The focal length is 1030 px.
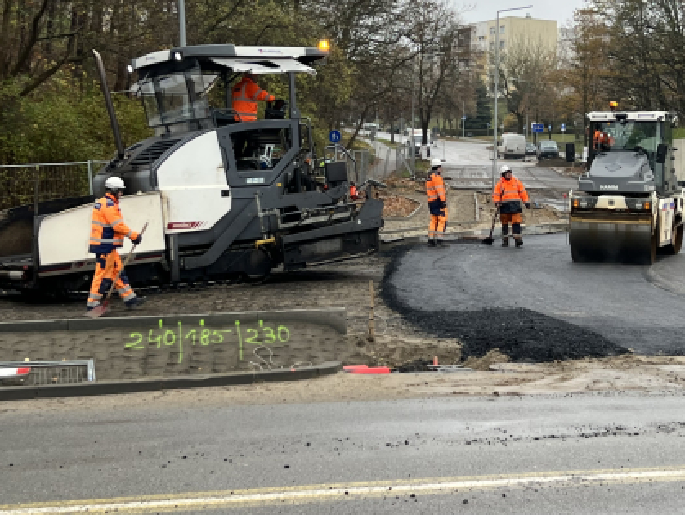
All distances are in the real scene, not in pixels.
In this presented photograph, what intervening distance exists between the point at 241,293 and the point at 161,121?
3.19 meters

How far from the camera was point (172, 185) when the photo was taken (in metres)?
14.8

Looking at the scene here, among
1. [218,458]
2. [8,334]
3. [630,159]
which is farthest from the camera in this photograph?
[630,159]

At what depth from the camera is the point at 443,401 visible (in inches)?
336

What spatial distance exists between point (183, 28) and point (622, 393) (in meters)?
14.8

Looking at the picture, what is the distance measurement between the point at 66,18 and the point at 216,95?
341 inches

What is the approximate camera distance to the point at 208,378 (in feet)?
30.2

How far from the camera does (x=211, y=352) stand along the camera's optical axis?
413 inches

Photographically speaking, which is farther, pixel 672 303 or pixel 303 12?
pixel 303 12

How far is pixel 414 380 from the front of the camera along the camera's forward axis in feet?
31.5

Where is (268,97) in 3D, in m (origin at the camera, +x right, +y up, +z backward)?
(-1.21, 2.64, -16.86)

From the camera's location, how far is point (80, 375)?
9.81 m

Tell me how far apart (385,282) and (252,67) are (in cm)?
396

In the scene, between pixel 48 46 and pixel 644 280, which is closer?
pixel 644 280

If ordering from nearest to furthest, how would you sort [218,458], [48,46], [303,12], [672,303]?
1. [218,458]
2. [672,303]
3. [48,46]
4. [303,12]

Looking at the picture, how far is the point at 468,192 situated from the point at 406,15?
1041cm

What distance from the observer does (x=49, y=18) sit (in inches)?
886

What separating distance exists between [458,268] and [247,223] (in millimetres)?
4376

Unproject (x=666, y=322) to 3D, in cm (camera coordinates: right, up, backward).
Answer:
(403, -81, -1266)

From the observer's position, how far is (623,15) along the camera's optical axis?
6064cm

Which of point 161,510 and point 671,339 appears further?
point 671,339

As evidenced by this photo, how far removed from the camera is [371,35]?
35.8m

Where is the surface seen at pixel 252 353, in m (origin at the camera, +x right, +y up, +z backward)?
(-0.90, -0.97, -10.48)
